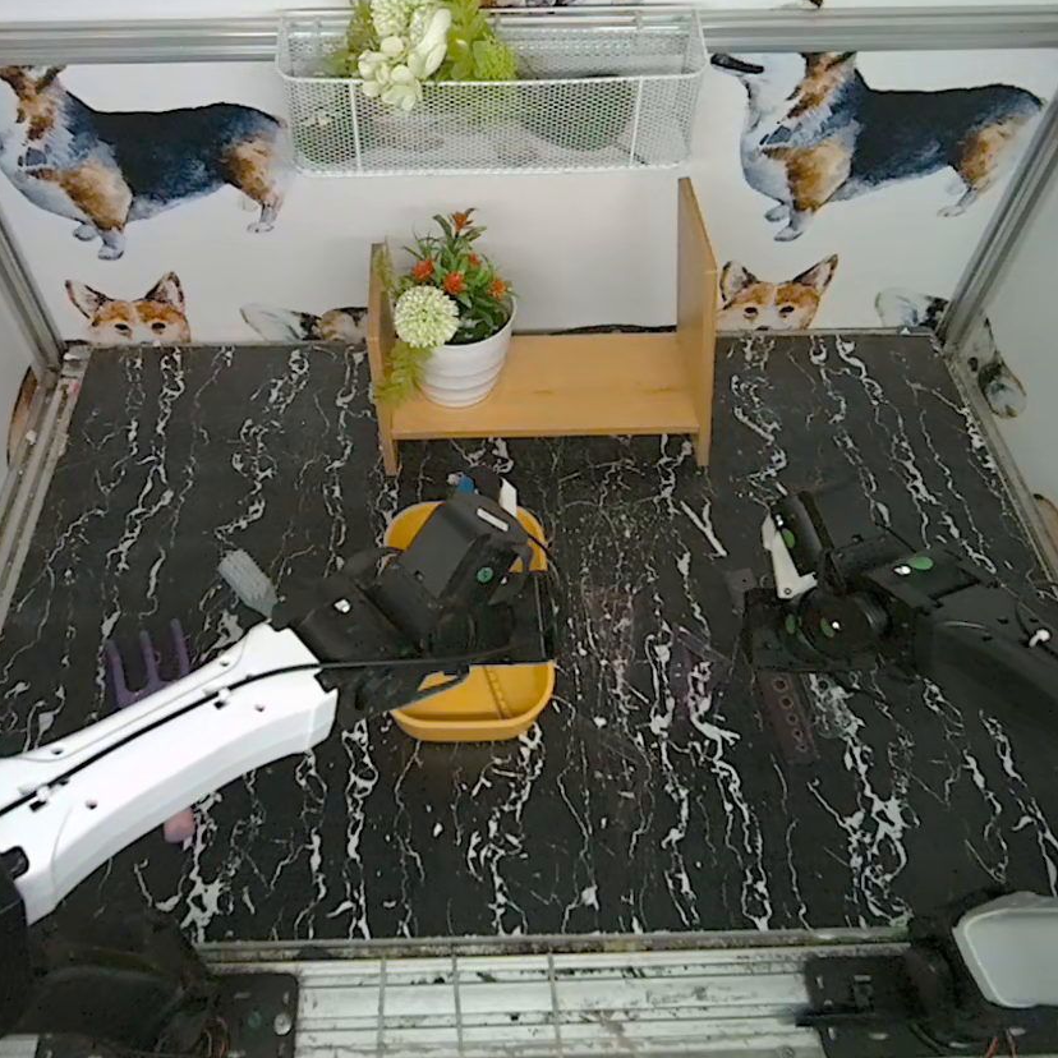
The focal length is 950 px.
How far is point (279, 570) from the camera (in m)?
1.025
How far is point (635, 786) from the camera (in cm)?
87.5
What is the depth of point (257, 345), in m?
1.256
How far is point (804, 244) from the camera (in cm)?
117.5
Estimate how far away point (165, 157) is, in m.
1.067
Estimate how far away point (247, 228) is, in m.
1.142
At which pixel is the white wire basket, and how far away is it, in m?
(372, 90), 0.844 m
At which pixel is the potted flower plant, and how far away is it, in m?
(451, 312), 0.949 m
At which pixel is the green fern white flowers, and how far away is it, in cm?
(410, 32), 80.7 cm
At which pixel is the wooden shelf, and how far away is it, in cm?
(552, 386), 109.1 cm
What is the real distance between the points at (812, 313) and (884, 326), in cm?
10.7
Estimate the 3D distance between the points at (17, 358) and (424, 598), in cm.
86.3
